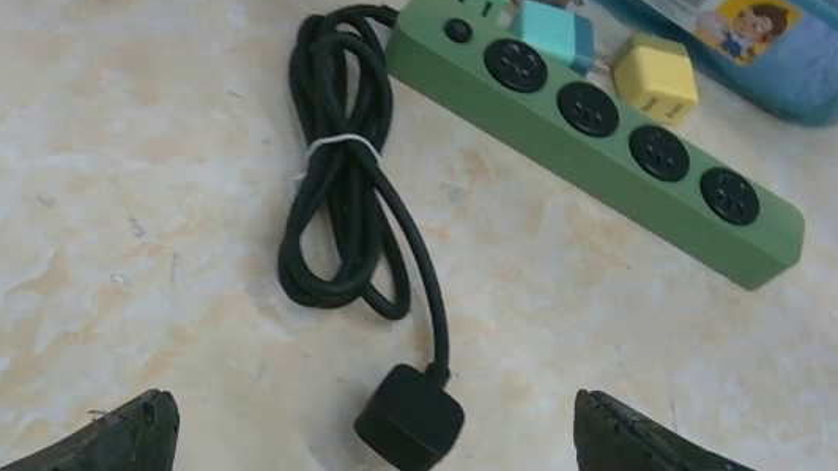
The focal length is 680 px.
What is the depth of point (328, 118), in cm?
30.8
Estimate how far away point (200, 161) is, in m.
0.31
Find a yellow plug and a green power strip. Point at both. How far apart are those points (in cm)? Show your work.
Yellow plug: pixel (652, 66), depth ≈ 39.7 cm
Green power strip: pixel (457, 55), depth ≈ 35.1 cm
Difference in the image plane ≈ 12.1 cm
Depth difference = 39.7 - 35.1 = 4.6 cm
Distance = √(difference in the image plane² + depth difference²) = √(12.1² + 4.6²) = 12.9 cm
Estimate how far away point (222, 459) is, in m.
0.26
